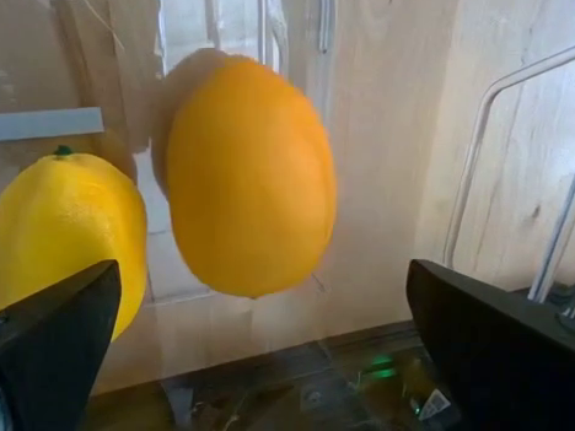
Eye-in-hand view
Give the distance from the end effector fingertips to the yellow lemon at (x=65, y=240).
=> around 2.2 inches
